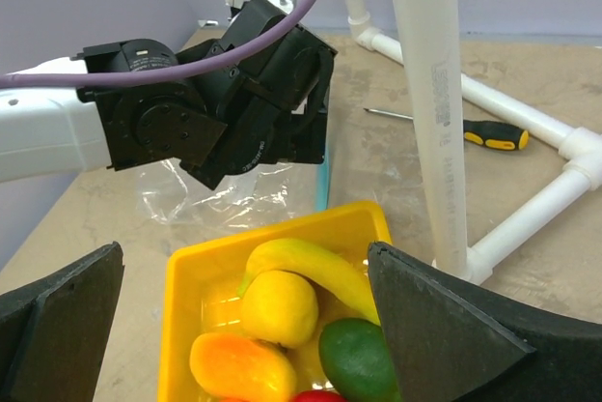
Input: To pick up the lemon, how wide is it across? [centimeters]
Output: 7.5
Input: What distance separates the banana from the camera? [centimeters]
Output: 41.9
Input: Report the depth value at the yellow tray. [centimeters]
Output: 49.4
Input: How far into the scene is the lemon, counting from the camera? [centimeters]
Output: 39.2
